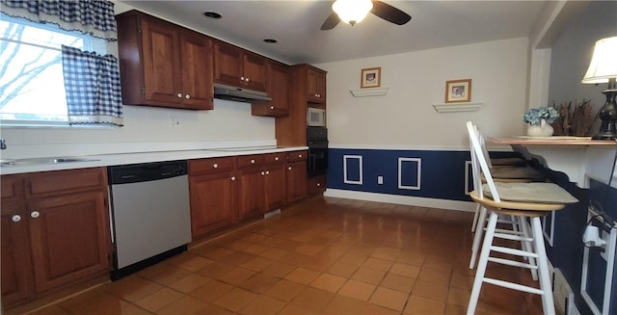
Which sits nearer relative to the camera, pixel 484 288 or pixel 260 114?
pixel 484 288

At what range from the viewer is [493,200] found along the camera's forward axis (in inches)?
58.2

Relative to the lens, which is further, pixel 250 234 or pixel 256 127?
pixel 256 127

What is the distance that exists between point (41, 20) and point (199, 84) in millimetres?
1184

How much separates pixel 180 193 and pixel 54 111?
1113mm

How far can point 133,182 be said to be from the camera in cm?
205

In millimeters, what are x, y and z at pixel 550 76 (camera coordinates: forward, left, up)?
(2922, -2449, 818)

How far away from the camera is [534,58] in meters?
3.04

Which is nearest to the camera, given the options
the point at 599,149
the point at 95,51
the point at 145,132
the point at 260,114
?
the point at 599,149

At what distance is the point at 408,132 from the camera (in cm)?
405

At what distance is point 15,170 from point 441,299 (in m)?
2.50

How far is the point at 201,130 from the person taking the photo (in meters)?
3.29

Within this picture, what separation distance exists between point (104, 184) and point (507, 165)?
3.36 meters

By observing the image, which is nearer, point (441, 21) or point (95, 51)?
point (95, 51)

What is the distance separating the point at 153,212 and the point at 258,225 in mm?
1237

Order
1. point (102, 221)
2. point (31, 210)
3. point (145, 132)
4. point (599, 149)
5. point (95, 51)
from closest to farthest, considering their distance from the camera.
point (599, 149) < point (31, 210) < point (102, 221) < point (95, 51) < point (145, 132)

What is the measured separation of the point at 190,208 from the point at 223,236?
0.55 meters

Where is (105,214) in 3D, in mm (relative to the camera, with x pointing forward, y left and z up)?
(1921, 1347, -378)

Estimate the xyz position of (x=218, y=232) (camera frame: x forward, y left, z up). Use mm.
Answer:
(2834, 883, -737)

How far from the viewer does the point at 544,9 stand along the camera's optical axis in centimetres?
256

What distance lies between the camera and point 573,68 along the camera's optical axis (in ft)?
8.34

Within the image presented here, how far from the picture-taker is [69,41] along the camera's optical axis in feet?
7.35

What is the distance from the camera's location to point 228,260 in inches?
91.4
